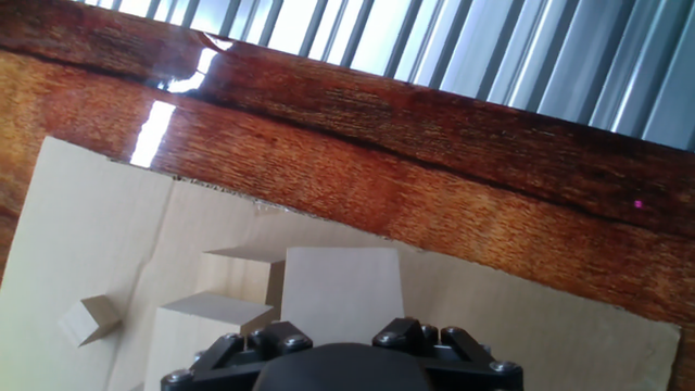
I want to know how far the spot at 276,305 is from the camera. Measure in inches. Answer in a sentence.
The distance from the camera to the spot at 276,305 is 15.0 inches.
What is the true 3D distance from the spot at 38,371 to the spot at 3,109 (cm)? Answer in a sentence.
distance from the spot at 38,371 to the spot at 3,109 is roughly 26.4 centimeters
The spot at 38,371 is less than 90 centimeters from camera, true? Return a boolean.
True
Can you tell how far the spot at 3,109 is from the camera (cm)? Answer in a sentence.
Seen from the camera, the spot at 3,109 lies at a depth of 50.0 centimeters.
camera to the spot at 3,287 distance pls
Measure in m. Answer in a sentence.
Along the camera's viewing axis, the spot at 3,287 is 0.484 meters out.
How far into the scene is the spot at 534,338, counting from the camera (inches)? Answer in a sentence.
The spot at 534,338 sits 15.1 inches from the camera.
